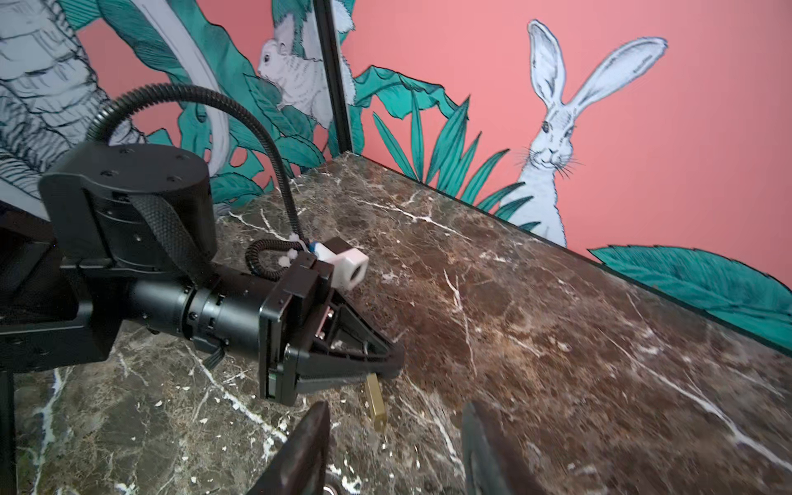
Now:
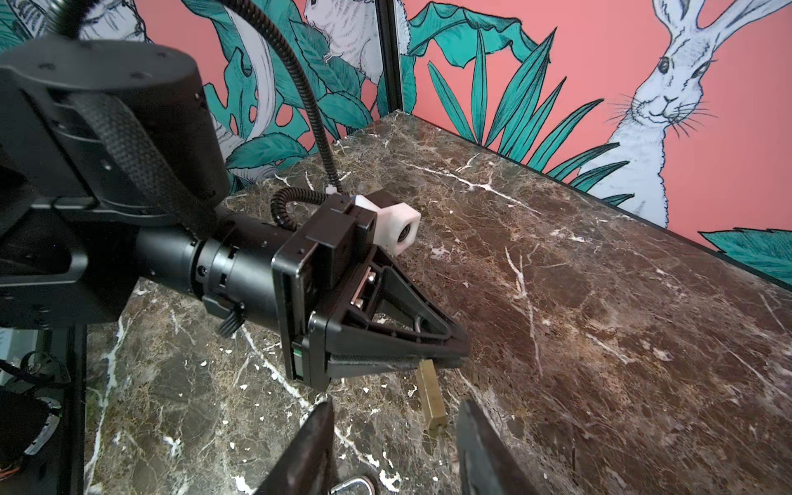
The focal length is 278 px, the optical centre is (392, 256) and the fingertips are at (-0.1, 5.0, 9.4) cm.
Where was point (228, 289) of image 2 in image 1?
[215, 330]
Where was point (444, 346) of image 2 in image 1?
[385, 362]
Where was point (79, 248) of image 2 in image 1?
[87, 298]
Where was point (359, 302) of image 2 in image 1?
[321, 335]
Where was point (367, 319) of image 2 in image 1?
[328, 347]
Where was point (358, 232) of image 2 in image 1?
[320, 281]
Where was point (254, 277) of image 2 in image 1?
[239, 320]
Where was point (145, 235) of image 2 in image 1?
[142, 286]
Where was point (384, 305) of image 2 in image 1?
[340, 334]
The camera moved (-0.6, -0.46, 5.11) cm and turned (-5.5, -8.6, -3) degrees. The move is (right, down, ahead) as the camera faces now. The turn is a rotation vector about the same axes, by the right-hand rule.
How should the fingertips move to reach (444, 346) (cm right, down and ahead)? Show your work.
Same point in image 1: (385, 362)
Lens distortion: small
Without the rotation = (385, 362) rotated by (5.5, 8.6, 3) degrees = (422, 334)
Disparity in x = 422 − 444 = -22 px
Pixels from centre = 422 − 392 = 30 px
Depth = (focal length × move right − pixels from centre × move ahead) / disparity = (278 × (-0.6) − 30 × 5.11) / (-22) = (-166.8 − 153.3) / (-22) = -320.1 / (-22) = 14.6 cm
Right of the camera ≈ 2.7 cm
Down from the camera ≈ 4.4 cm
Offset = (right, down, depth) − fingertips = (2.7, 4.4, 14.6) − (-0.1, 5.0, 9.4) = (2.8, -0.6, 5.2) cm
Is that point where the fingertips would close? no
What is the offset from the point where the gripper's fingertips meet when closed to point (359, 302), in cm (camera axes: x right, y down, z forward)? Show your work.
Same point in image 1: (321, 335)
Lens distortion: small, but non-square pixels can throw off triangulation
Depth ≈ 14.9 cm
Right of the camera ≈ -1.8 cm
Down from the camera ≈ 2.3 cm
Offset = (right, down, depth) − fingertips = (-1.8, 2.3, 14.9) − (-0.1, 5.0, 9.4) = (-1.7, -2.7, 5.5) cm
Is that point where the fingertips would close? no
